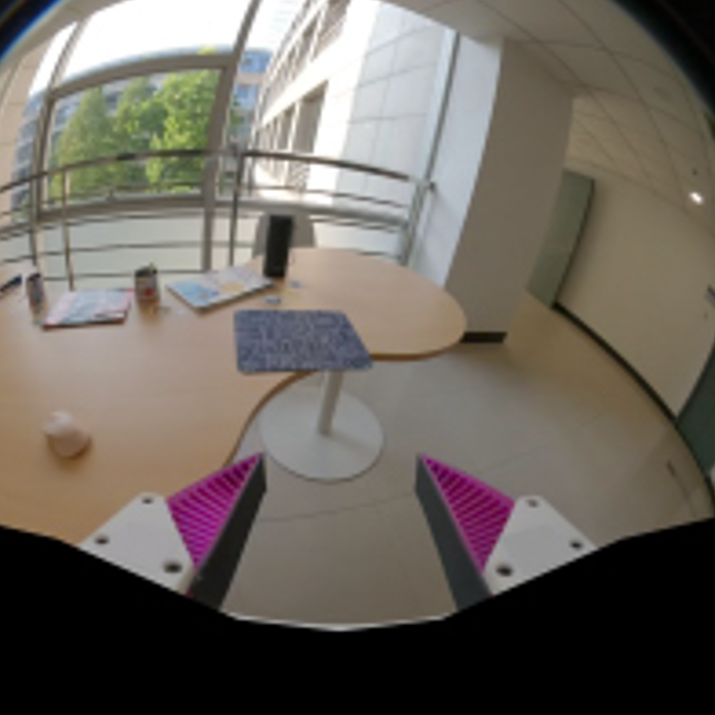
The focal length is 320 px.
What's the depth of the book at x=85, y=300 in this frame? Roughly is fine. 2 feet.
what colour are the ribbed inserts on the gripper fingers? Magenta
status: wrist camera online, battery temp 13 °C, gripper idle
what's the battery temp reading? The battery temp is 13 °C.
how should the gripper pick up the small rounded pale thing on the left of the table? Grip gently from both sides
What depth does the camera see the light floor at x=570, y=392 at? Roughly is fine. 8 feet.
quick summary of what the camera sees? A two-finger gripper faces a curved wooden table with a patterned mat, some cans, printed papers or booklets and a black upright object, beside a large window with a metal railing.
